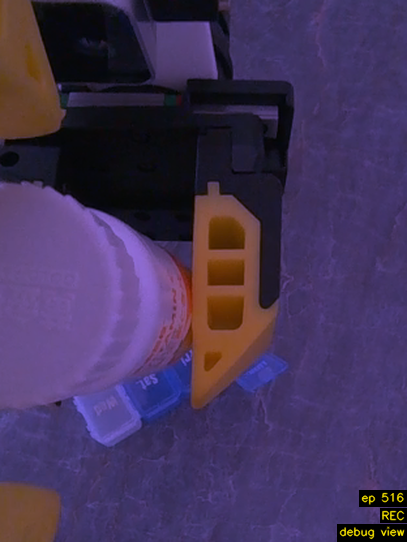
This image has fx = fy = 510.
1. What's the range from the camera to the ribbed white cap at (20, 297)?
about 83 millimetres
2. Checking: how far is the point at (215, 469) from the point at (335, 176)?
about 241 millimetres
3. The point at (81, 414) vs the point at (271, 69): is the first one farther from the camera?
no
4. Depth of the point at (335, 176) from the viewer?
about 405 millimetres
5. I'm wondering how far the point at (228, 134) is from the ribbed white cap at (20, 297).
about 84 millimetres
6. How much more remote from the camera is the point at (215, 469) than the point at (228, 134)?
about 158 millimetres
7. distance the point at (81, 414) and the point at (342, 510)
about 171 millimetres
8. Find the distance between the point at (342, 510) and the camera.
about 288 millimetres
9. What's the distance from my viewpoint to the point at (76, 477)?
about 305 millimetres
